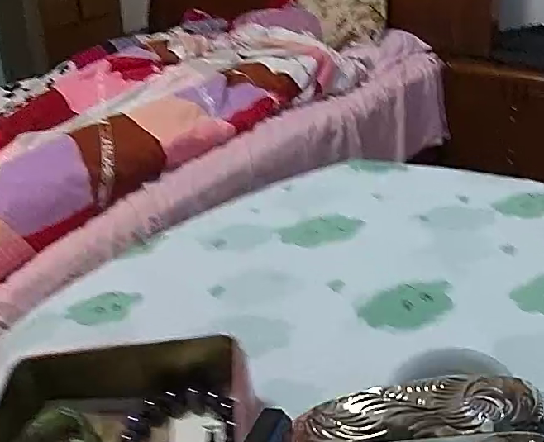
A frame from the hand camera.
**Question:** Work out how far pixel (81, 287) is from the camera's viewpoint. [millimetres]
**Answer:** 419 mm

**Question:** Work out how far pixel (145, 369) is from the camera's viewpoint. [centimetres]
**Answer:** 28.1 cm

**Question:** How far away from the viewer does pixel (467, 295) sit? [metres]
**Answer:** 0.322 m

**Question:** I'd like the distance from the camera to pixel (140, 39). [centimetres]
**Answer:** 231.0 cm

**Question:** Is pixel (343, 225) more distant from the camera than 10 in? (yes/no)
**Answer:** yes

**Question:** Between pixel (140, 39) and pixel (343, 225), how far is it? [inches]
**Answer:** 86.8 in

